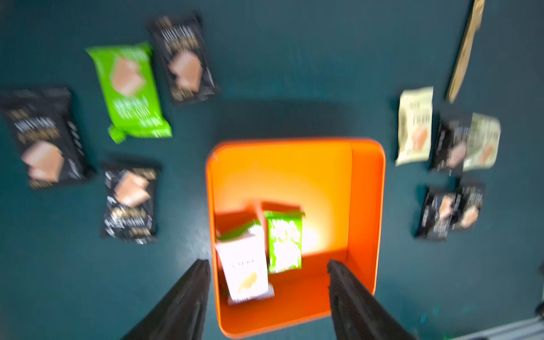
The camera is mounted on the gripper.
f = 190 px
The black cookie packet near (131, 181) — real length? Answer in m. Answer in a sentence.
The physical length of the black cookie packet near (131, 181) comes to roughly 0.075m.
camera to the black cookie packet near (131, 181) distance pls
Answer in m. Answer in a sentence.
The black cookie packet near (131, 181) has a depth from the camera of 0.188m.
